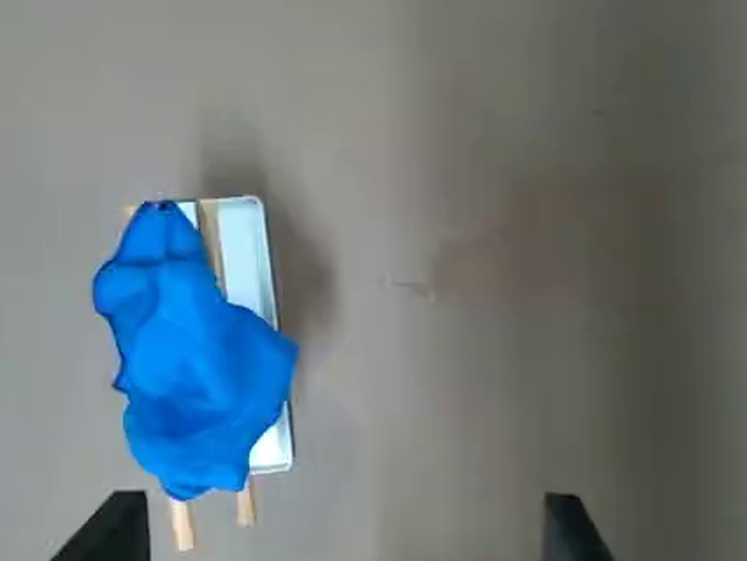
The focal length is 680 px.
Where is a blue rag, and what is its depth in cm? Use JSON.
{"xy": [204, 371], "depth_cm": 43.4}
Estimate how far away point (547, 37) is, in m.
0.569
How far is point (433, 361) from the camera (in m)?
0.601
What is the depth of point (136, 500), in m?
0.147
